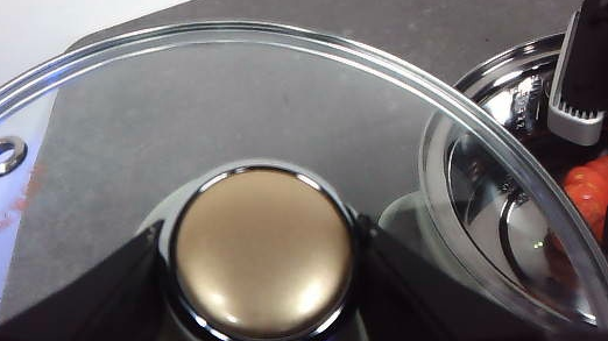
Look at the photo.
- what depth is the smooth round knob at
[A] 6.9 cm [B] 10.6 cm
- B
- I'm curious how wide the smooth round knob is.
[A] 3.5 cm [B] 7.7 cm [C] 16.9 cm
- A
